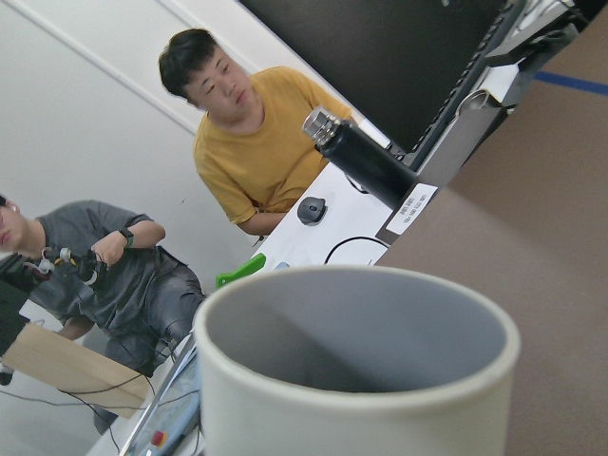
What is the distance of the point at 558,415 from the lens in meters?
0.269

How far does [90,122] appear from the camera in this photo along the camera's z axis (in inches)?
86.90

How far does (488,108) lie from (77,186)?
2.247 metres

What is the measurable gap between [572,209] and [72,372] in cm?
132.3

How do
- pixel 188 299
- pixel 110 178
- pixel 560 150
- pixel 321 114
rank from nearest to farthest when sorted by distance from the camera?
1. pixel 560 150
2. pixel 321 114
3. pixel 188 299
4. pixel 110 178

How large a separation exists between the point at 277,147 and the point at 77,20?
1.414 m

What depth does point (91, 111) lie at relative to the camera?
2190 millimetres

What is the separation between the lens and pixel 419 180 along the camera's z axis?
632 mm

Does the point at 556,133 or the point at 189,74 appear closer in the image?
the point at 556,133

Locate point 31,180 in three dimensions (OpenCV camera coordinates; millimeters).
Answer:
(-1410, -240, 2262)

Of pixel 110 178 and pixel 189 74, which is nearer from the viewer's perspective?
pixel 189 74

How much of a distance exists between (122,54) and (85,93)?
26.5 centimetres

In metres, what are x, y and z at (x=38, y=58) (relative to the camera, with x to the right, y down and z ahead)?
(-1.263, -0.797, 2.072)

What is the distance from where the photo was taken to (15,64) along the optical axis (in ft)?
6.778

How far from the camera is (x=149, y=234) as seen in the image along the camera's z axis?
1638mm

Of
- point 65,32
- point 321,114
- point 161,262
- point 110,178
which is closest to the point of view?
point 321,114

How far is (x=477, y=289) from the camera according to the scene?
379 millimetres

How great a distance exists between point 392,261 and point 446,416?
41.8 cm

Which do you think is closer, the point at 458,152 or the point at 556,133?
the point at 556,133

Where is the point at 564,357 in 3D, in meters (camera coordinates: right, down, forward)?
(0.169, 0.086, 0.286)

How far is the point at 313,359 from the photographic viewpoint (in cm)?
15.7

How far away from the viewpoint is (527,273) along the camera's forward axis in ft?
1.139

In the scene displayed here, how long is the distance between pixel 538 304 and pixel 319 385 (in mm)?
235
